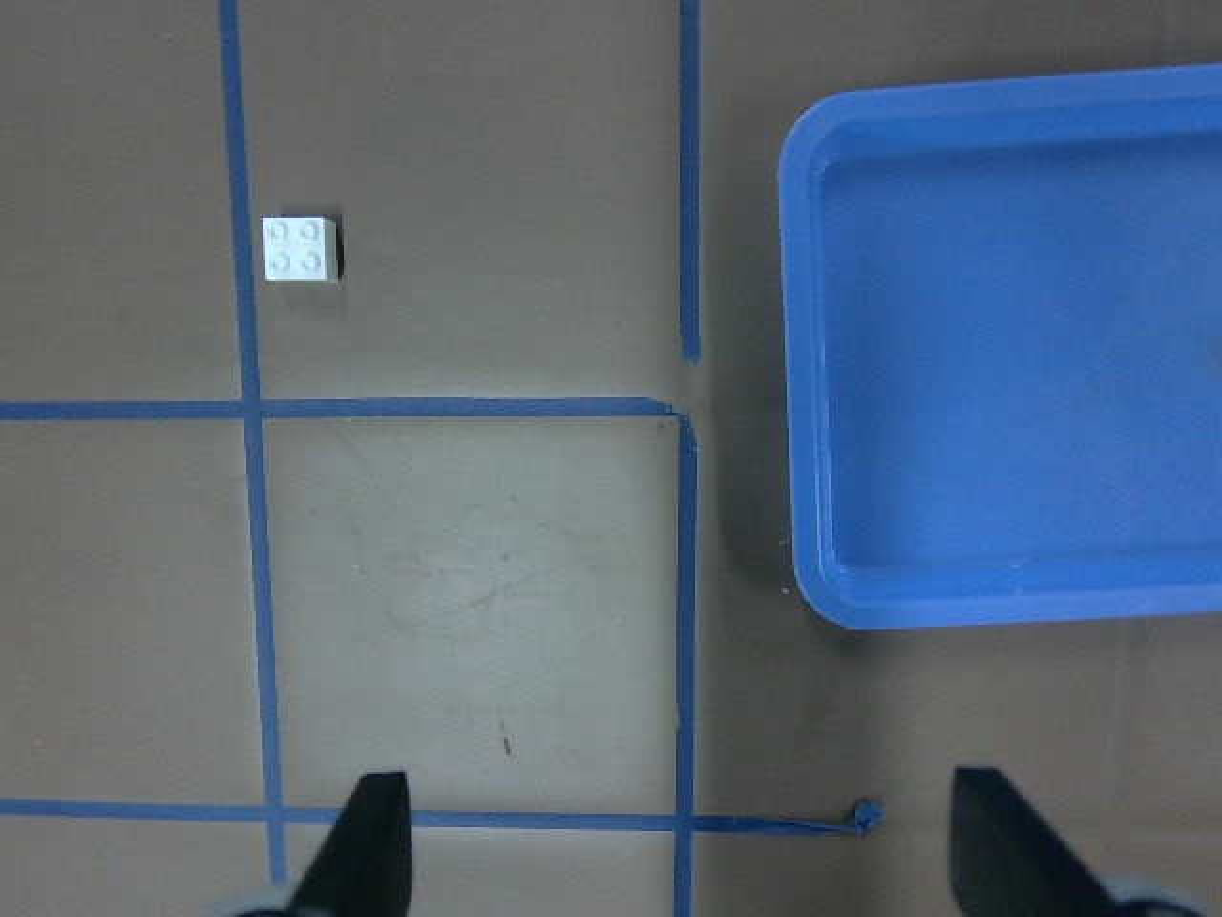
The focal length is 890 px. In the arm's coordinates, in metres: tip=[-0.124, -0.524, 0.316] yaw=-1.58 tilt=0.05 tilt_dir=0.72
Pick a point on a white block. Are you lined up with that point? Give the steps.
White block: pixel (298, 243)
Going straight down, the gripper lands at: (663, 520)
Offset right in the picture ≈ -0.189 m
Offset up in the picture ≈ 0.153 m
Picture right, in the arm's axes = (cos(yaw), sin(yaw)) = (cos(-1.58), sin(-1.58)) = (-0.009, -1.000)
Picture up, in the arm's axes = (-sin(yaw), cos(yaw)) = (1.000, -0.009)
Move = offset right · picture right + offset up · picture up = -0.189 · (-0.009, -1.000) + 0.153 · (1.000, -0.009) = (0.155, 0.188) m
New position = tip + move = (-0.124, -0.524) + (0.155, 0.188) = (0.031, -0.336) m
Distance to move = √(0.155² + 0.188²) = 0.244 m
Lined up (within 0.02 m)? 0.244 ≥ 0.02, so no
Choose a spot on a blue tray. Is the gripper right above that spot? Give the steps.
Blue tray: pixel (1003, 247)
Going straight down, the gripper lands at: (663, 520)
Offset right in the picture ≈ 0.178 m
Offset up in the picture ≈ 0.142 m
Picture right, in the arm's axes = (cos(yaw), sin(yaw)) = (cos(-1.58), sin(-1.58)) = (-0.009, -1.000)
Picture up, in the arm's axes = (-sin(yaw), cos(yaw)) = (1.000, -0.009)
Move = offset right · picture right + offset up · picture up = 0.178 · (-0.009, -1.000) + 0.142 · (1.000, -0.009) = (0.140, -0.179) m
New position = tip + move = (-0.124, -0.524) + (0.140, -0.179) = (0.016, -0.703) m
Distance to move = √(0.140² + (-0.179)²) = 0.227 m
Lined up (within 0.02 m)? 0.227 ≥ 0.02, so no
